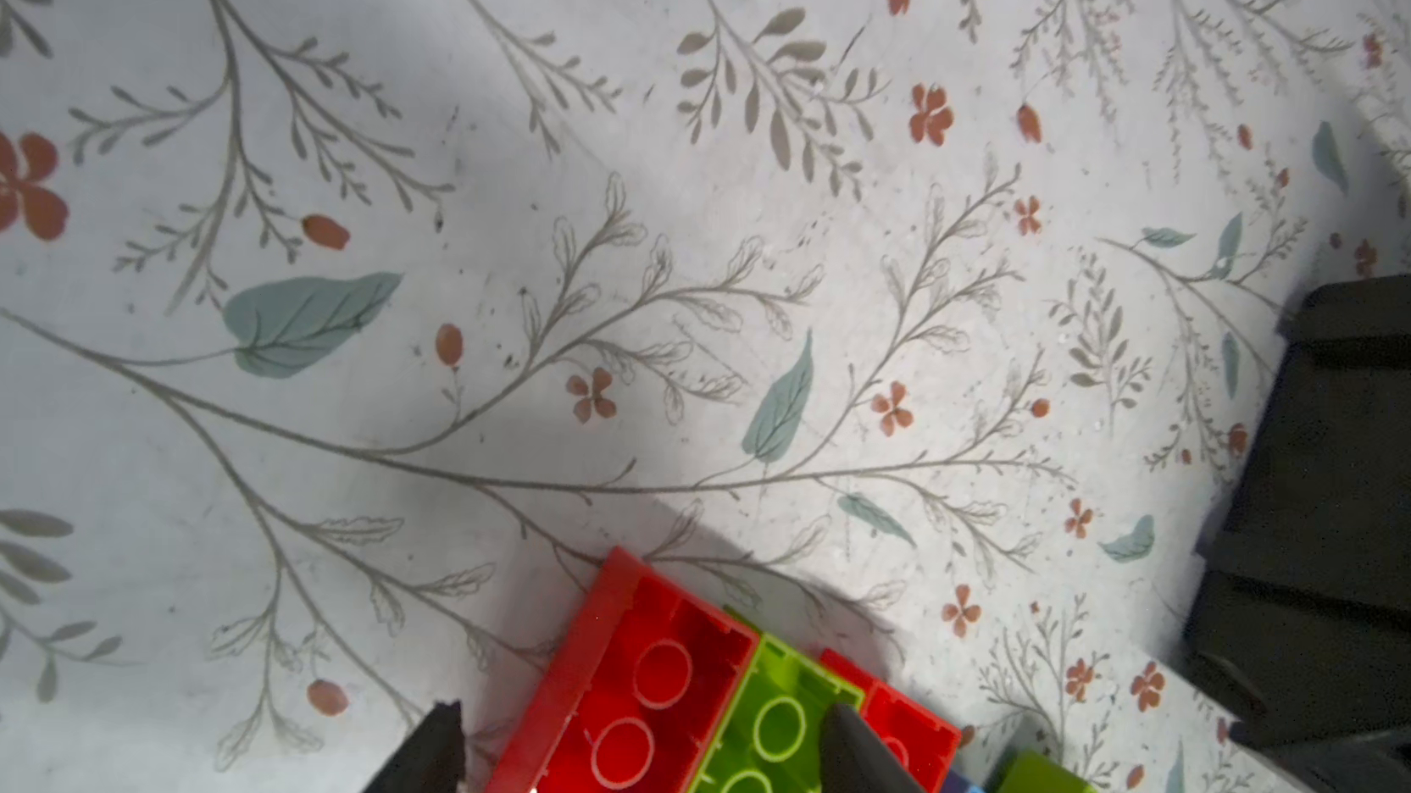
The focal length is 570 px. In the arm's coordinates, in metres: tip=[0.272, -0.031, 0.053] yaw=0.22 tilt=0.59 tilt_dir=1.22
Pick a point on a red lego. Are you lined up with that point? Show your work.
Red lego: at (606, 749)
Going straight down, the gripper lands at: (600, 680)
Error right in the image ≈ 0.000 m
Error up in the image ≈ -0.013 m
Image right, in the arm's axes = (cos(yaw), sin(yaw)) = (cos(0.22), sin(0.22)) = (0.976, 0.218)
Image up, in the arm's axes = (-sin(yaw), cos(yaw)) = (-0.218, 0.976)
Move = error right × image right + error up × image up = 0.000 × (0.976, 0.218) + (-0.013) × (-0.218, 0.976) = (0.003, -0.013) m
Goal = tip + move = (0.272, -0.031) + (0.003, -0.013) = (0.275, -0.044) m
Distance to move = √(0.003² + (-0.013)²) = 0.013 m
Lined up (within 0.02 m)? 0.013 < 0.02, so yes
